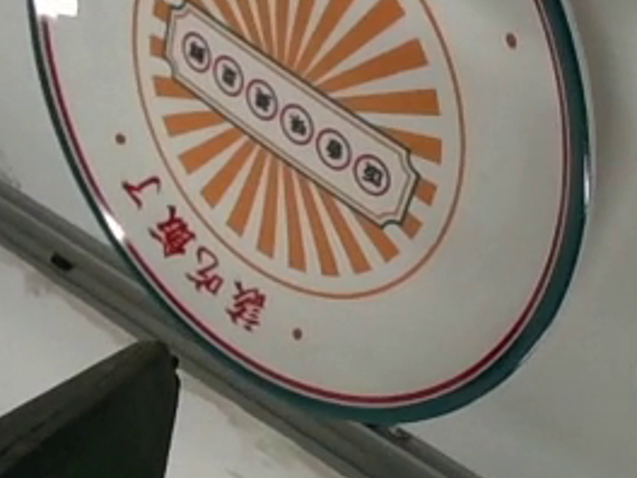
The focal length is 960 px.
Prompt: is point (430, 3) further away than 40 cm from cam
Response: no

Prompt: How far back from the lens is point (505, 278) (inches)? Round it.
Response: 9 in

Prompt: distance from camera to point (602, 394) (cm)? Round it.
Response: 23 cm

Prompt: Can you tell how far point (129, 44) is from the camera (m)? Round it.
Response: 0.27 m

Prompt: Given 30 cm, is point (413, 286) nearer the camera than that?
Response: yes

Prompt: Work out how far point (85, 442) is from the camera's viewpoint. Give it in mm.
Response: 116 mm

